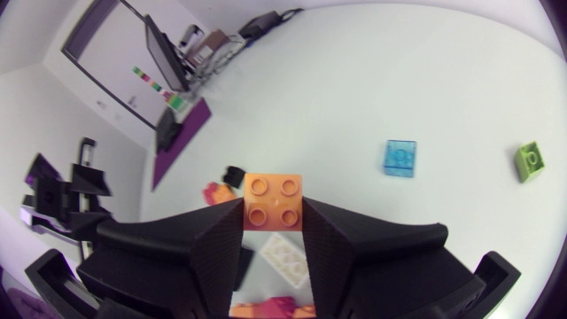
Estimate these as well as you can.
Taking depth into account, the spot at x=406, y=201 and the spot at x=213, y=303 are 0.183 metres apart.
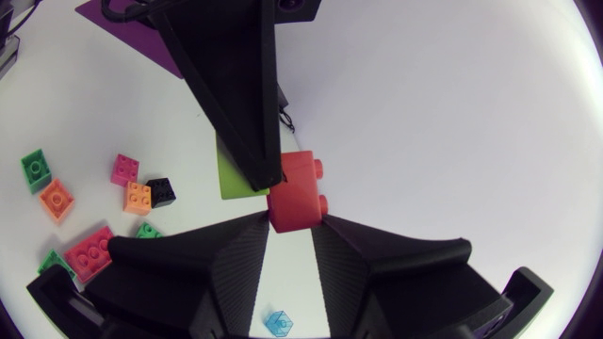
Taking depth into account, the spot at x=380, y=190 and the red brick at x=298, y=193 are 0.616 metres apart.
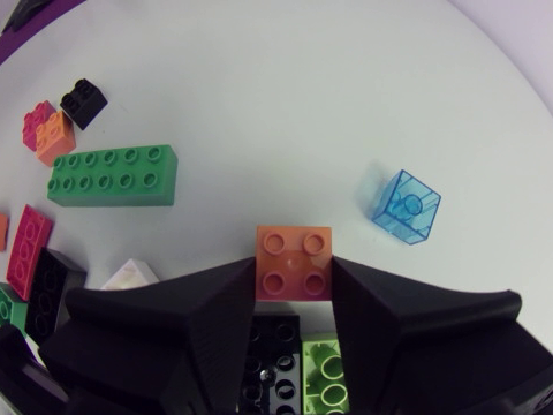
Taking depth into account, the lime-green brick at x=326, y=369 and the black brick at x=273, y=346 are 0.029 metres apart.
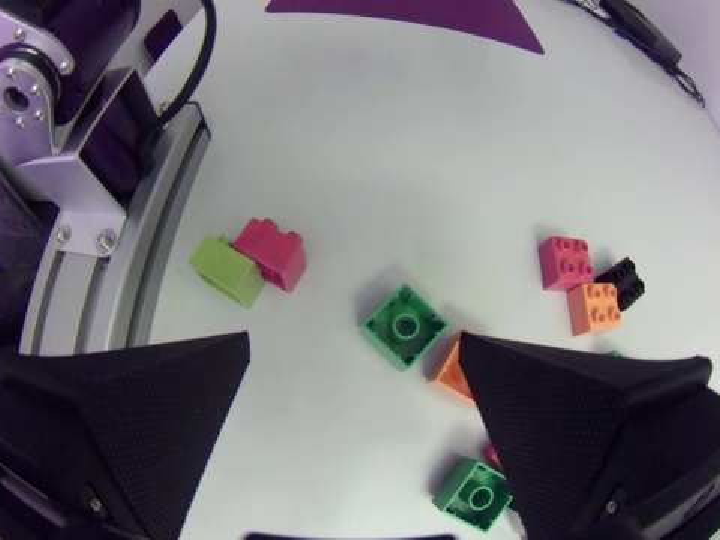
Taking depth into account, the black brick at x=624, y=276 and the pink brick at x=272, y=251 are 0.229 metres apart.
